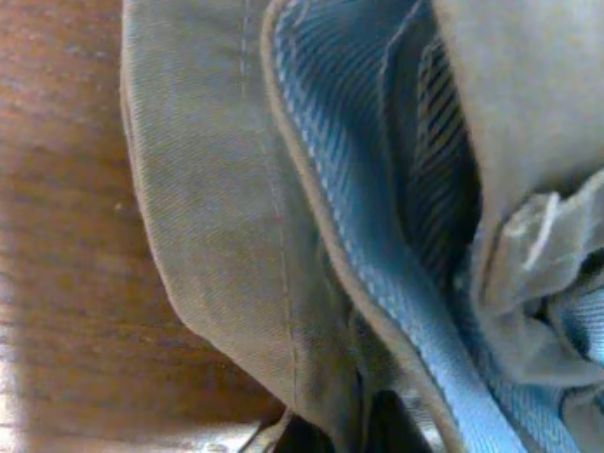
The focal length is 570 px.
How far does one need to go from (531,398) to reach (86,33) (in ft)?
0.339

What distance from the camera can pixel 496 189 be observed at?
10.1cm

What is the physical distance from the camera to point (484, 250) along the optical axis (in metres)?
0.104

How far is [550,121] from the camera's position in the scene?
101 mm

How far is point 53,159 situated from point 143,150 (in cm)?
1.3

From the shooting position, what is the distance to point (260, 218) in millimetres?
97

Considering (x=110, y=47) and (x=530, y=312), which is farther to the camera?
(x=530, y=312)

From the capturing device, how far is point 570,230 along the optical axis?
4.11 inches

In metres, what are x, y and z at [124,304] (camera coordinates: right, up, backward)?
(-0.028, -0.012, -0.094)

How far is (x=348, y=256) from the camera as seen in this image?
97 mm

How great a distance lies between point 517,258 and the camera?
0.339ft

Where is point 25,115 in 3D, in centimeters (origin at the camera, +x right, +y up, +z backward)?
(-4.1, 1.6, -8.7)

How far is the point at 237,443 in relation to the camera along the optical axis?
0.101m

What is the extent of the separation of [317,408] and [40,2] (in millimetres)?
75

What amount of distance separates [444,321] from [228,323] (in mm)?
41

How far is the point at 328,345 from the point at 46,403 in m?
0.046

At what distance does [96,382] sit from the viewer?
9.5cm

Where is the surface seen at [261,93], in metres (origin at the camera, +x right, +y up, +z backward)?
(-0.006, 0.022, -0.094)
